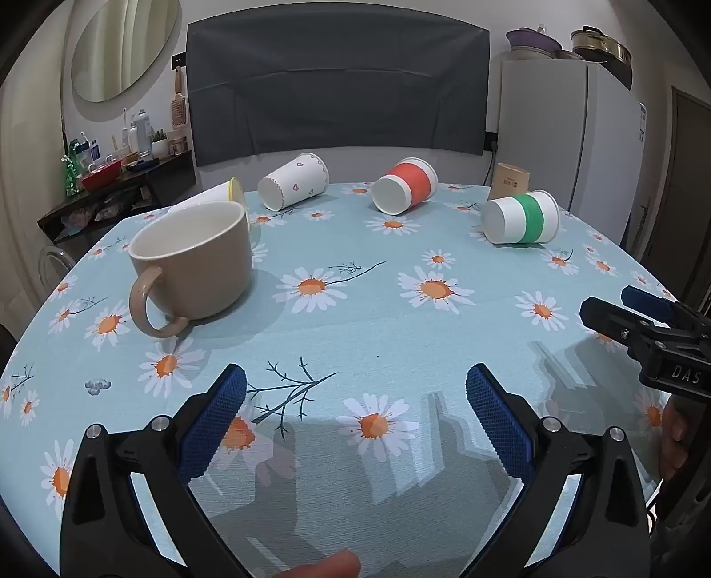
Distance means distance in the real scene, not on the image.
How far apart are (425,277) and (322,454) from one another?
0.569ft

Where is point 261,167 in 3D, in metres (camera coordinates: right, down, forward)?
(-0.343, -0.449, 0.898)

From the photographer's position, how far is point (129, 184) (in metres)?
0.557

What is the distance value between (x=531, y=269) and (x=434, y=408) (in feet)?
0.704

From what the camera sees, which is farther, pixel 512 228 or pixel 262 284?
pixel 512 228

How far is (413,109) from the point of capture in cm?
85.1

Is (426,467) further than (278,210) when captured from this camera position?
No

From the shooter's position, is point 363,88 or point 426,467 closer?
point 426,467

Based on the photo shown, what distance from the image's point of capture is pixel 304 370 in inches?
6.26

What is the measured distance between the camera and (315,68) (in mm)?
711

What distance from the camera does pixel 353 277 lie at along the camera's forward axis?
23.9 centimetres

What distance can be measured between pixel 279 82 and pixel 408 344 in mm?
973

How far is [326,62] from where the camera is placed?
70.3 cm

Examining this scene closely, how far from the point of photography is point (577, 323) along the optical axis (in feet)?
0.618

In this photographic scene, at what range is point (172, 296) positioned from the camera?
155mm

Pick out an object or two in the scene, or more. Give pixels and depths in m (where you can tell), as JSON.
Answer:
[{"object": "cluttered side shelf", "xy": [115, 174]}, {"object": "daisy tablecloth", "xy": [355, 320], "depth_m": 0.196}, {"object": "white fridge", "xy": [573, 138]}, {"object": "beige ceramic mug", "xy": [195, 262], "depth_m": 0.149}]

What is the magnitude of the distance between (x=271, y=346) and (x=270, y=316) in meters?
0.030

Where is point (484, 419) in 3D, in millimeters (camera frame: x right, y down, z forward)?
(51, 51, 90)
